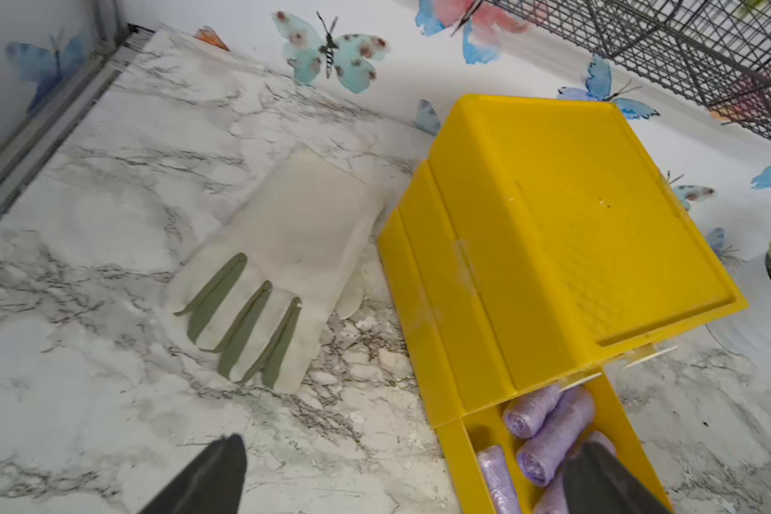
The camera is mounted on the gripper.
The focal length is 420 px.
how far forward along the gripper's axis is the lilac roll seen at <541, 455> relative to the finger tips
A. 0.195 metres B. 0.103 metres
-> A. 0.195 metres
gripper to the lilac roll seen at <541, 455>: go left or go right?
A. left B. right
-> B. right
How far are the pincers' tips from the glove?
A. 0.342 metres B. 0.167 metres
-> A. 0.342 metres
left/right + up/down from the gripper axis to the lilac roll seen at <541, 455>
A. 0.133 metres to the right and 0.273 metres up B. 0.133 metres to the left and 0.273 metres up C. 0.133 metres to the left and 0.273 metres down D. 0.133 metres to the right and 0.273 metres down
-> D. 0.133 metres to the right and 0.273 metres down
